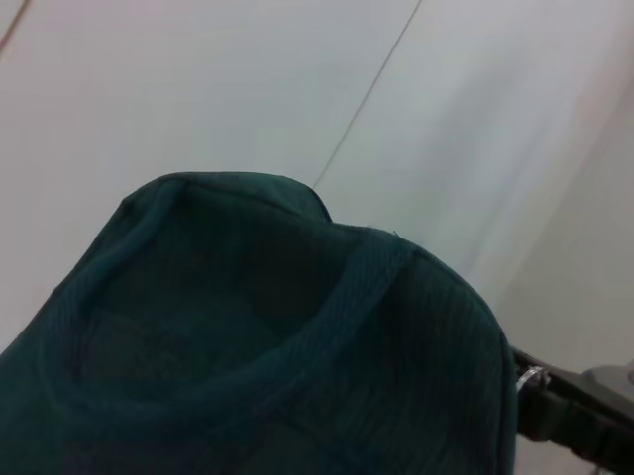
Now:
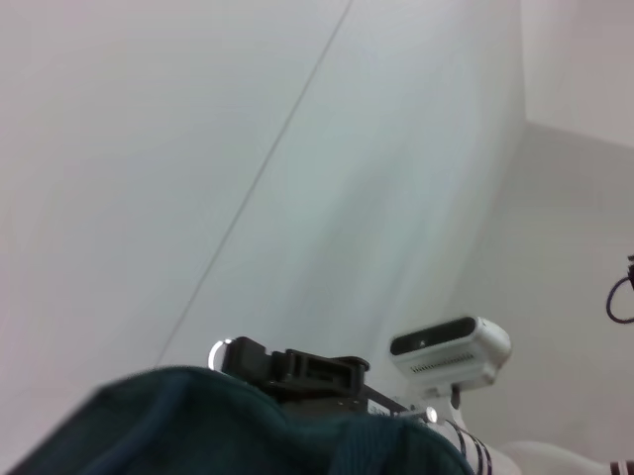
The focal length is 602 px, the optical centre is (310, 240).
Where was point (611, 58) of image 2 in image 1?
out of view
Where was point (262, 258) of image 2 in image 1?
[382, 159]
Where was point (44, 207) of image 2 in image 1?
[185, 98]
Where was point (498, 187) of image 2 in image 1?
[631, 88]
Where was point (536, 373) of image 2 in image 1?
out of view
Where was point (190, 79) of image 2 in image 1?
out of view
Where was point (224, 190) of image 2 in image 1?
[352, 85]
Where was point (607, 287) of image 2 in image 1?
out of view
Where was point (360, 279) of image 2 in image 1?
[475, 185]
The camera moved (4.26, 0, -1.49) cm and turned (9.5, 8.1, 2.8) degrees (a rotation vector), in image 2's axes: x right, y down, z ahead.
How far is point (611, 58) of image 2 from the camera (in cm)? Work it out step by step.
Same point in image 1: out of view, so can't triangulate
Estimated depth ≈ 160.4 cm
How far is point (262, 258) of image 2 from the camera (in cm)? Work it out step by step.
Same point in image 1: (382, 159)
Lens distortion: small
With the camera's turn undone = (382, 159) rotated by (-9.5, -8.1, -2.8) degrees = (295, 258)
Disparity in x = 295 − 262 = 33 px
Pixels from centre = 295 − 310 = -15 px
Depth = (focal length × move right − pixels from centre × move ahead) / disparity = (602 × 4.26 − (-15) × (-1.49)) / 33 = (2564.52 − 22.35) / 33 = 2542.17 / 33 = 77.0 cm
